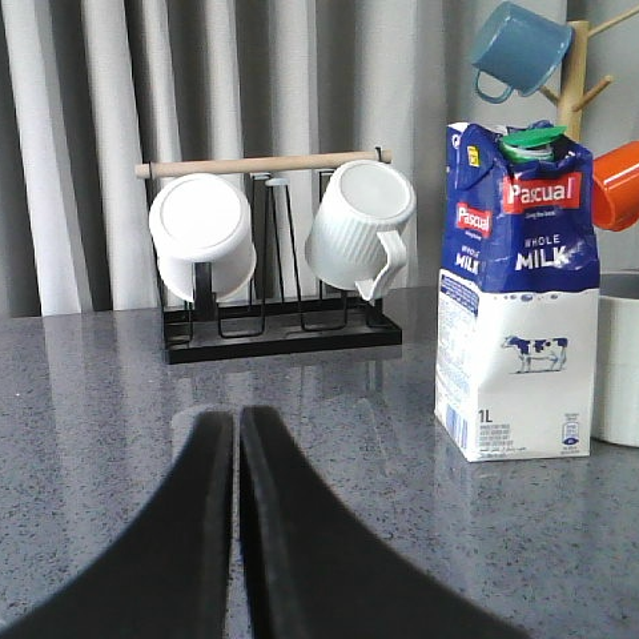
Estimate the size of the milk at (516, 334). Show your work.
True size ≈ 19.7 cm
Edges: (512, 458), (525, 129)
Size in pixels = √((525 − 512)² + (458 − 129)²) = 329 px
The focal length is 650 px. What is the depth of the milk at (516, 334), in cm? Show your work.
Depth = focal length × true size / size in pixels = 650 × 19.7 / 329 = 38.9 cm
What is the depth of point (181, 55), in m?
0.736
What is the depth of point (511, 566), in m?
0.313
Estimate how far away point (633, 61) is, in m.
0.772
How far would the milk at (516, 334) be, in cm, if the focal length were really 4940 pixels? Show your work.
Depth = focal length × true size / size in pixels = 4940 × 19.7 / 329 = 295.8 cm
